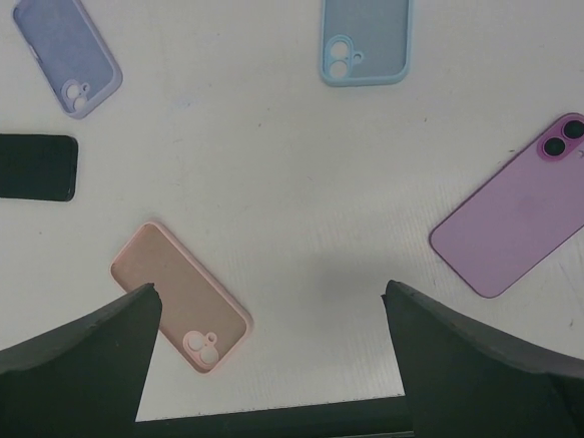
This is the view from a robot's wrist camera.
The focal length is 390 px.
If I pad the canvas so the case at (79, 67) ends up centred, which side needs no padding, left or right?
right
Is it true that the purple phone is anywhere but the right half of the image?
no
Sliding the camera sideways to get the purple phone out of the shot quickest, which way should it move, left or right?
left
